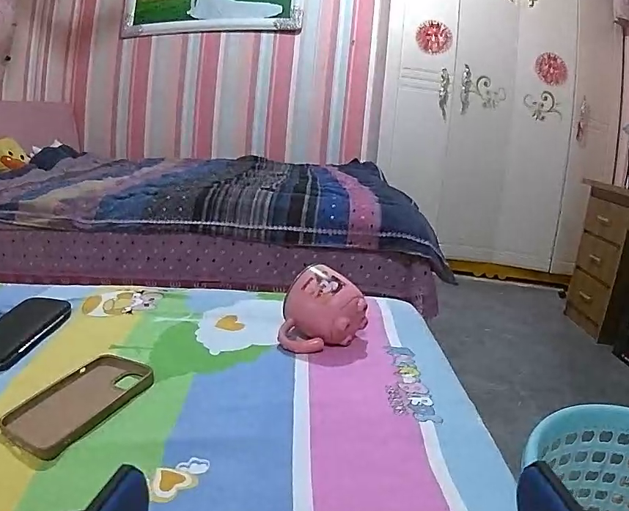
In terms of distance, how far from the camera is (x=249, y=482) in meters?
0.28

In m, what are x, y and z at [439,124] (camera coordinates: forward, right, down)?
(2.484, 0.708, -0.779)

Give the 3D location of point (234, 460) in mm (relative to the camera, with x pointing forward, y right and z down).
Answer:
(300, -59, 146)

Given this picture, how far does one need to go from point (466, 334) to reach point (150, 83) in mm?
2746

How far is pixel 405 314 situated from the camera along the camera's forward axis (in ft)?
1.92

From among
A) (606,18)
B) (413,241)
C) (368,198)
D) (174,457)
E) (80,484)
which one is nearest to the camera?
(80,484)

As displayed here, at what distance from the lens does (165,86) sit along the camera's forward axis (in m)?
3.04

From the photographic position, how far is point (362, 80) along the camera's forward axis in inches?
118.75

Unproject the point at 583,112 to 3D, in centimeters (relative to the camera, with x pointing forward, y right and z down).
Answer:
(240.7, 166.9, -98.0)

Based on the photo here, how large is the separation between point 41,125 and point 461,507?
325.5 cm

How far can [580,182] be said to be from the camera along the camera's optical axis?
2507 mm

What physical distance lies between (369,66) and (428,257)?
2.23 meters

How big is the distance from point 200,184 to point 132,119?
82.78 inches

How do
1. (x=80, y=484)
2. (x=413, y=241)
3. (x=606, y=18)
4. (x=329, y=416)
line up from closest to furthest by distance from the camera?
(x=80, y=484) → (x=329, y=416) → (x=413, y=241) → (x=606, y=18)

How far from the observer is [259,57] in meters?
2.99

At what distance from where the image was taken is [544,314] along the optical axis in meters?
2.12

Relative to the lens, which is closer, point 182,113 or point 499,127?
point 499,127

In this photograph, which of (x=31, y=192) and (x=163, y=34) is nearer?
(x=31, y=192)

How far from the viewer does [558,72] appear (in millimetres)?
2363

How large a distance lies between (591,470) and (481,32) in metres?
2.62

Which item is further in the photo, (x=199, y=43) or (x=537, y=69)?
(x=199, y=43)

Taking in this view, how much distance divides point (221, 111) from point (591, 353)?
9.011 ft

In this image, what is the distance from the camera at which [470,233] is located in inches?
103.66
